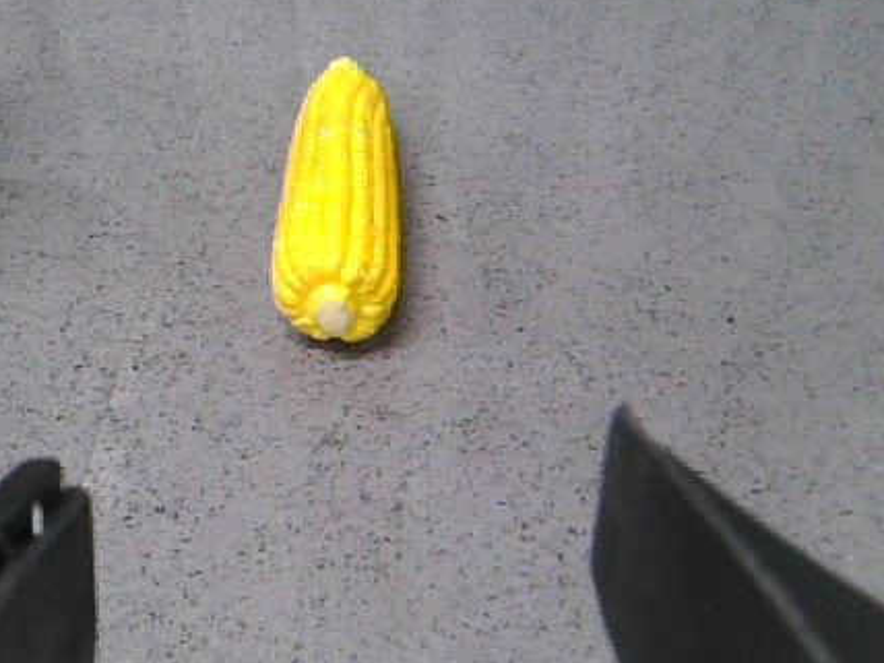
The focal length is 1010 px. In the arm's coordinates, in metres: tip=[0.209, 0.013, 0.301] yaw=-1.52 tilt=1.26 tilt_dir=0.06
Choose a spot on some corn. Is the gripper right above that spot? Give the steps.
Corn: pixel (339, 201)
Going straight down, the gripper lands: below the picture
Gap right in the picture ≈ -0.003 m
Gap up in the picture ≈ 0.245 m
Picture right, in the arm's axes = (cos(yaw), sin(yaw)) = (cos(-1.52), sin(-1.52)) = (0.051, -0.999)
Picture up, in the arm's axes = (-sin(yaw), cos(yaw)) = (0.999, 0.051)
Move = gap right × picture right + gap up × picture up = -0.003 × (0.051, -0.999) + 0.245 × (0.999, 0.051) = (0.245, 0.015) m
Target = tip + move = (0.209, 0.013) + (0.245, 0.015) = (0.454, 0.028) m
Length of the move = √(0.245² + 0.015²) = 0.245 m
Lined up (within 0.02 m)? 0.245 ≥ 0.02, so no
